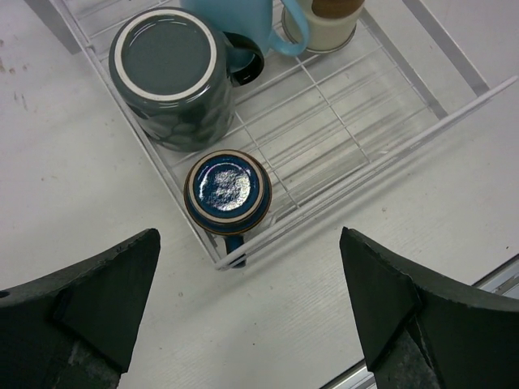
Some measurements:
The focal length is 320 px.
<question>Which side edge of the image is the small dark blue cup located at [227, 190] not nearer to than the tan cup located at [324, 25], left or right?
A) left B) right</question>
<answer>B</answer>
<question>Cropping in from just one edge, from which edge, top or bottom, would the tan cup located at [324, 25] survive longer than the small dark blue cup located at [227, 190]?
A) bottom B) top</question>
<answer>A</answer>
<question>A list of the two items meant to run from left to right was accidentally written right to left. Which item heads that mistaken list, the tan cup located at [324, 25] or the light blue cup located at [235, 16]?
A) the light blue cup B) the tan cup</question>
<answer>B</answer>
